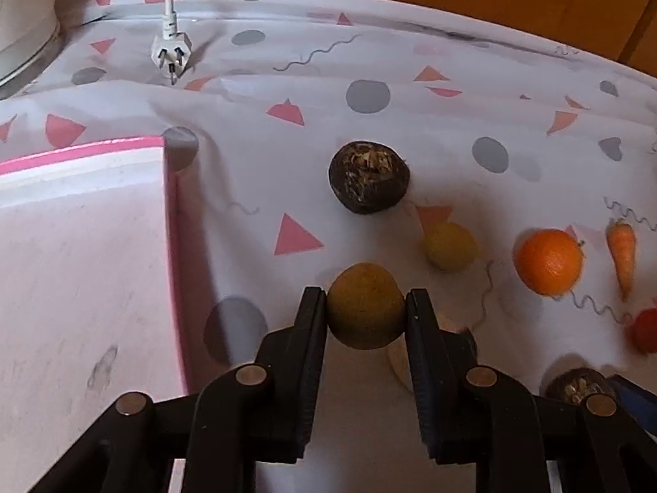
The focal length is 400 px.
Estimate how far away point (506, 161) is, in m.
0.281
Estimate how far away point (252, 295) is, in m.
0.169
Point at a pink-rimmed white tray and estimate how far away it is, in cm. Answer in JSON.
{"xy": [29, 304], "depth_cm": 14.0}
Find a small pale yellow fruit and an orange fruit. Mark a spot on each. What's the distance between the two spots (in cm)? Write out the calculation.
Small pale yellow fruit: pixel (451, 249), depth ≈ 20.1 cm
Orange fruit: pixel (548, 261), depth ≈ 19.3 cm
Offset across the image ≈ 5.3 cm
Depth offset = 20.1 − 19.3 = 0.8 cm
Distance = √(offset across the image² + depth offset²) = √(5.3² + 0.8²) = 5.4 cm
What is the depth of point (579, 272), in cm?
19.5
